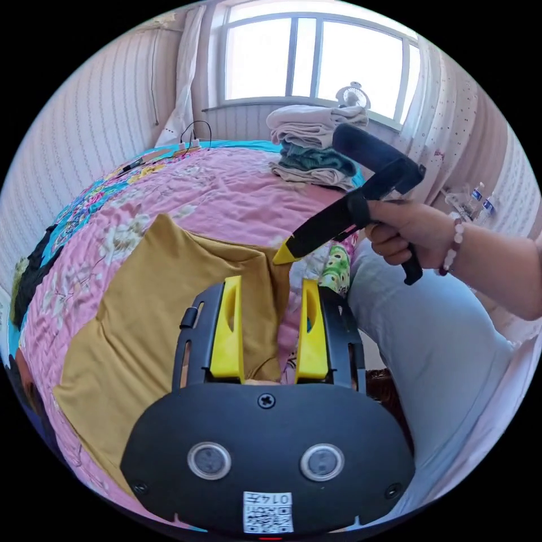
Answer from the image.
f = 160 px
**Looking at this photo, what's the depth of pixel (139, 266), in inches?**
~9.6in.

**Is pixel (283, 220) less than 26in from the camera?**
Yes.

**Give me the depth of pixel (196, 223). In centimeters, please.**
~31.5cm.

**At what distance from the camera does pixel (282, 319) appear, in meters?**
~0.217m.

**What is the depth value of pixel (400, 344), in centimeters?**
~18.8cm.

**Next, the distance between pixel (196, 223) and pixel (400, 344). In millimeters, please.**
~448mm.

